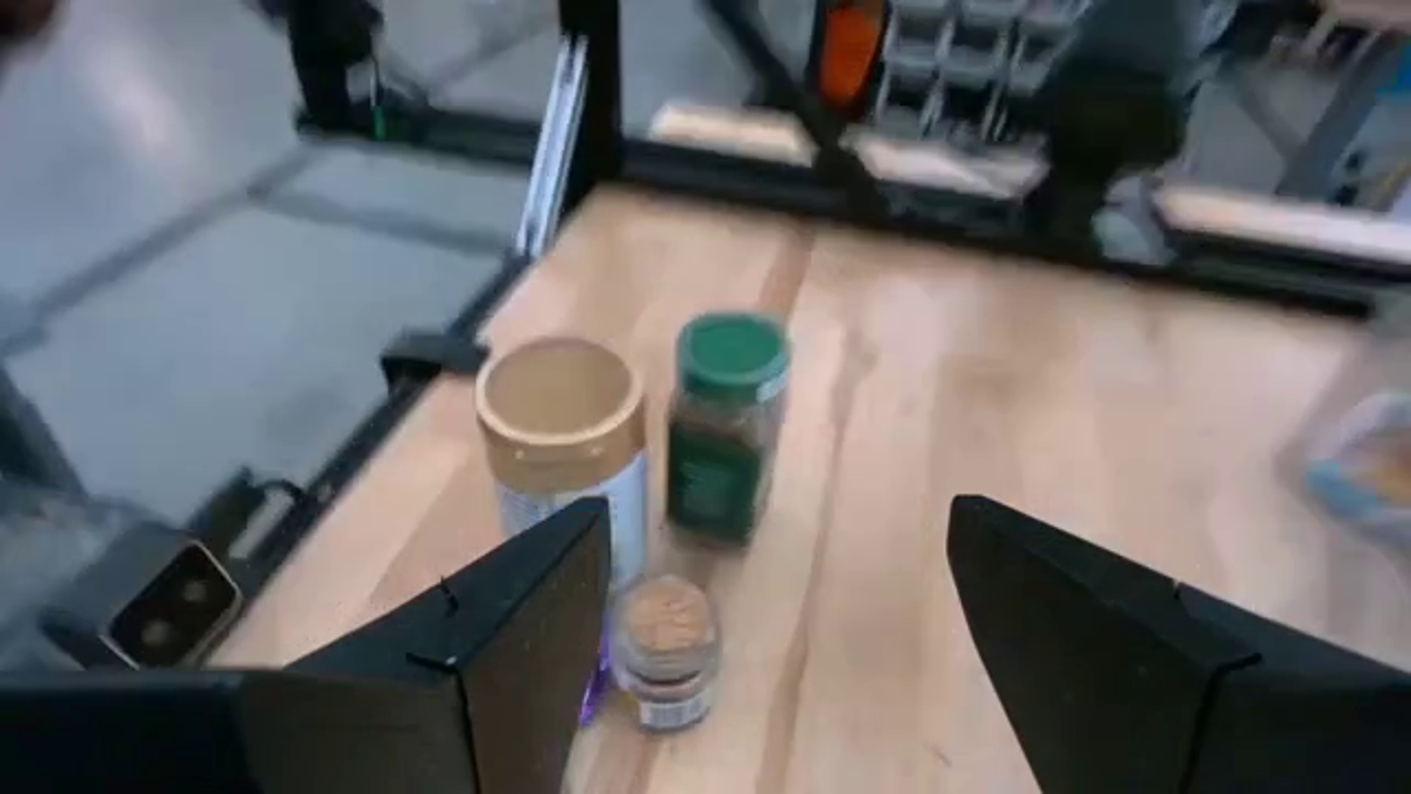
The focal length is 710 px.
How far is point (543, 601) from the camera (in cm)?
7.5
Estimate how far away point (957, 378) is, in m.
0.438
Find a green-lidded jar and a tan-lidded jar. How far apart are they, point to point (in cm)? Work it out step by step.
Green-lidded jar: at (728, 420), depth ≈ 27.6 cm
Tan-lidded jar: at (561, 431), depth ≈ 25.4 cm
Offset in the image plane ≈ 6.1 cm
Depth offset = 27.6 − 25.4 = 2.2 cm
Distance = √(offset in the image plane² + depth offset²) = √(6.1² + 2.2²) = 6.5 cm
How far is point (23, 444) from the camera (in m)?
0.686
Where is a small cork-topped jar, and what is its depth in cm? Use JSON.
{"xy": [669, 640], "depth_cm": 24.5}
